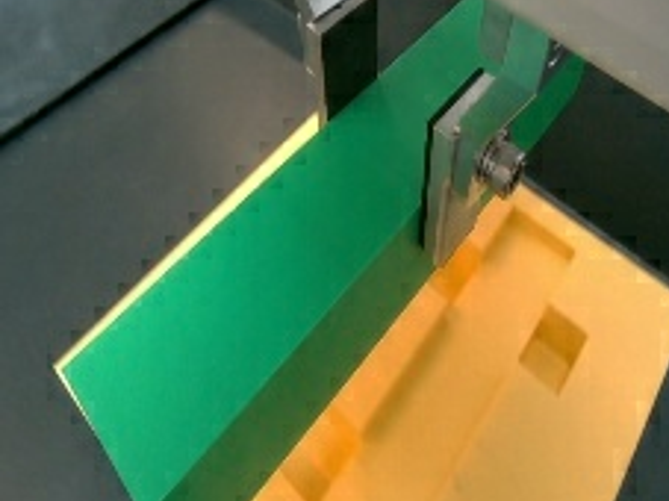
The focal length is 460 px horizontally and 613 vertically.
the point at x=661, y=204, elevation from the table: 1.4 inches
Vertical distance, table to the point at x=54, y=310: 0.0 inches
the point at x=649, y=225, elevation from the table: 0.9 inches
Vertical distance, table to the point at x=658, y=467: 0.0 inches
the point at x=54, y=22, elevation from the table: 1.3 inches
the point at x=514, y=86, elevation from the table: 7.2 inches
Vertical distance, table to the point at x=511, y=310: 1.7 inches
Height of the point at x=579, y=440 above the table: 2.1 inches
